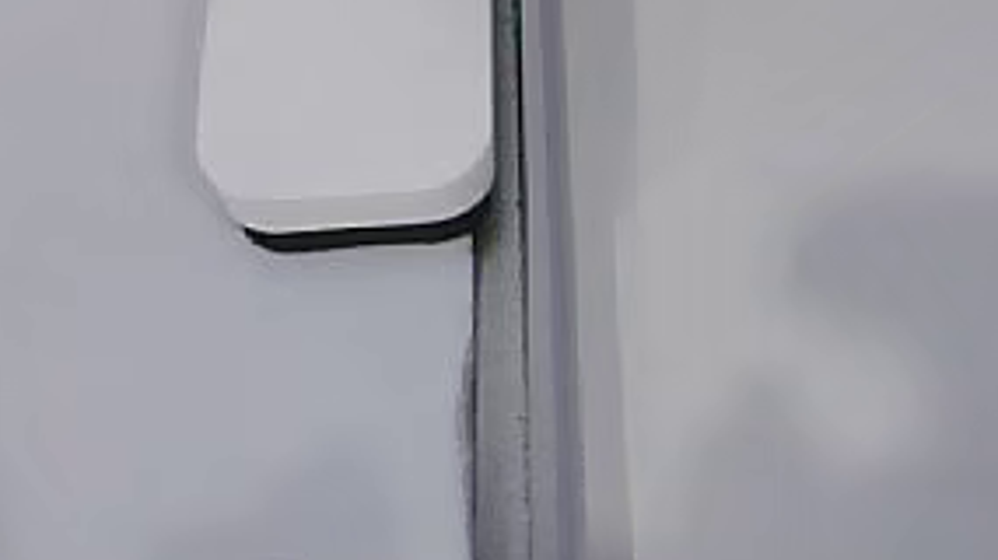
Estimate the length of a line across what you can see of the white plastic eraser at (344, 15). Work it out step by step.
True size ≈ 6.1 cm
Endpoints: (208, 15), (491, 15)
Size in the image = 491 - 208 = 283 px
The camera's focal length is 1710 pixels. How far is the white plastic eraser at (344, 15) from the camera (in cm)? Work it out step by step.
Distance = focal length * true size / size in the image = 1710 * 6.1 / 283 = 36.9 cm
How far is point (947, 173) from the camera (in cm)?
40.1
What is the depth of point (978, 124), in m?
0.409
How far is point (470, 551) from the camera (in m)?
0.331
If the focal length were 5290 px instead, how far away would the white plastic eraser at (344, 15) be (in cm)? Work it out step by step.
Distance = focal length * true size / size in the image = 5290 * 6.1 / 283 = 114.0 cm
